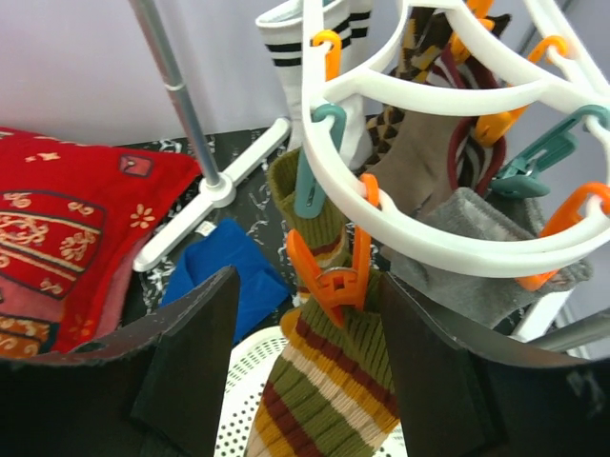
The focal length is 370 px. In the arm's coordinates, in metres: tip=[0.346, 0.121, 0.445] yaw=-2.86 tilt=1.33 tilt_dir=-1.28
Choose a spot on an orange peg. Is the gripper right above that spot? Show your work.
Orange peg: at (334, 276)
Going straight down, the gripper lands at: (304, 281)
Offset right in the image ≈ 0.011 m
Offset up in the image ≈ 0.003 m
Image right, in the arm's axes = (cos(yaw), sin(yaw)) = (cos(-2.86), sin(-2.86)) = (-0.961, -0.278)
Image up, in the arm's axes = (-sin(yaw), cos(yaw)) = (0.278, -0.961)
Move = offset right × image right + offset up × image up = 0.011 × (-0.961, -0.278) + 0.003 × (0.278, -0.961) = (-0.010, -0.006) m
New position = tip + move = (0.346, 0.121) + (-0.010, -0.006) = (0.336, 0.115) m
Distance to move = √((-0.010)² + (-0.006)²) = 0.012 m
Lined up (within 0.02 m)? 0.012 < 0.02, so yes
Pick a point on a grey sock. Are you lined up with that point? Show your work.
Grey sock: at (465, 217)
Going straight down, the gripper lands at: (304, 281)
Offset right in the image ≈ 0.074 m
Offset up in the image ≈ 0.034 m
Image right, in the arm's axes = (cos(yaw), sin(yaw)) = (cos(-2.86), sin(-2.86)) = (-0.961, -0.278)
Image up, in the arm's axes = (-sin(yaw), cos(yaw)) = (0.278, -0.961)
Move = offset right × image right + offset up × image up = 0.074 × (-0.961, -0.278) + 0.034 × (0.278, -0.961) = (-0.062, -0.053) m
New position = tip + move = (0.346, 0.121) + (-0.062, -0.053) = (0.284, 0.068) m
Distance to move = √((-0.062)² + (-0.053)²) = 0.082 m
Lined up (within 0.02 m)? 0.082 ≥ 0.02, so no
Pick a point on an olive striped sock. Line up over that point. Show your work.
Olive striped sock: at (324, 401)
Going straight down, the gripper lands at: (304, 281)
Offset right in the image ≈ 0.006 m
Offset up in the image ≈ -0.041 m
Image right, in the arm's axes = (cos(yaw), sin(yaw)) = (cos(-2.86), sin(-2.86)) = (-0.961, -0.278)
Image up, in the arm's axes = (-sin(yaw), cos(yaw)) = (0.278, -0.961)
Move = offset right × image right + offset up × image up = 0.006 × (-0.961, -0.278) + (-0.041) × (0.278, -0.961) = (-0.017, 0.038) m
New position = tip + move = (0.346, 0.121) + (-0.017, 0.038) = (0.329, 0.159) m
Distance to move = √((-0.017)² + 0.038²) = 0.042 m
Lined up before the move (within 0.02 m)? 0.042 ≥ 0.02, so no
